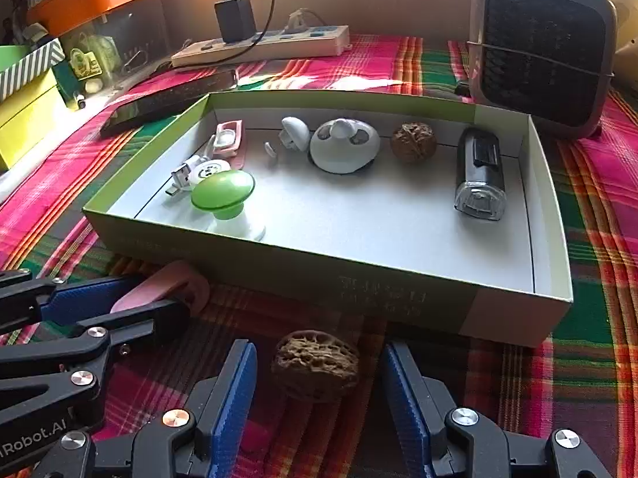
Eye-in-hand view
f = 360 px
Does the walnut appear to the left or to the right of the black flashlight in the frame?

Left.

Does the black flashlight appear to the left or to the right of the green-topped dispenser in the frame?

Right.

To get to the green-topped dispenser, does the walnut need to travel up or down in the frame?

Up.

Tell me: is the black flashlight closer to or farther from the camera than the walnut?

Farther.

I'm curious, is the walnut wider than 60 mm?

No.

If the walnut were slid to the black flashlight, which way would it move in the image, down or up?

Up.

